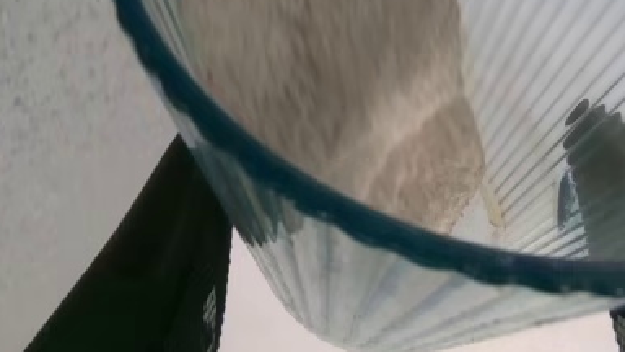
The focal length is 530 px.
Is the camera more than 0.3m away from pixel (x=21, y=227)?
yes
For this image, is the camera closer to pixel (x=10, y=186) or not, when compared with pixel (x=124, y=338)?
no
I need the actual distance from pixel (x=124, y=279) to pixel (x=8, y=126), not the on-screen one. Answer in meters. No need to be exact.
around 0.25m
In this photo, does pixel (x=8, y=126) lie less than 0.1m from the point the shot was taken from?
no
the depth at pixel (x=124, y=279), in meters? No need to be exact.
around 0.08m
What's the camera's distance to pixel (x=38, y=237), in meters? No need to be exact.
around 0.44m
